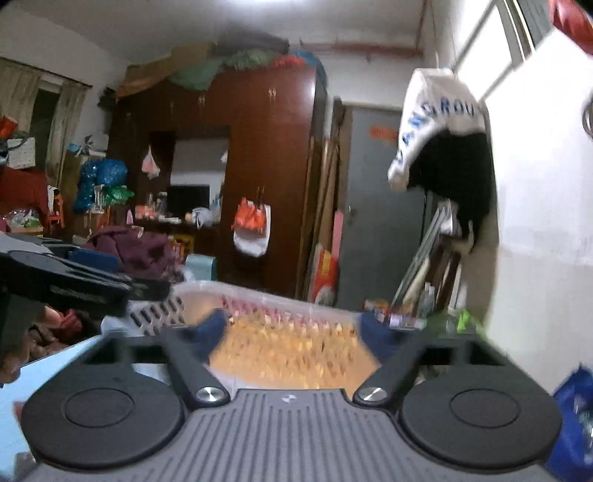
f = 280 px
what is distance of the surface at column 157, row 253 to the camera
Use feet. Roughly is fine. Around 3 ft
depth from camera for the surface at column 129, row 45
Use feet. Roughly is fine. Around 8 ft
Of the two, the surface at column 474, row 284 and the surface at column 521, row 326, which is closest to the camera? The surface at column 521, row 326
Compare the depth of the surface at column 229, row 119 and the surface at column 453, row 305; which is closer to the camera? The surface at column 453, row 305
Quick one: depth of the surface at column 174, row 68 (feet)? Roughly is fine. Around 8 ft
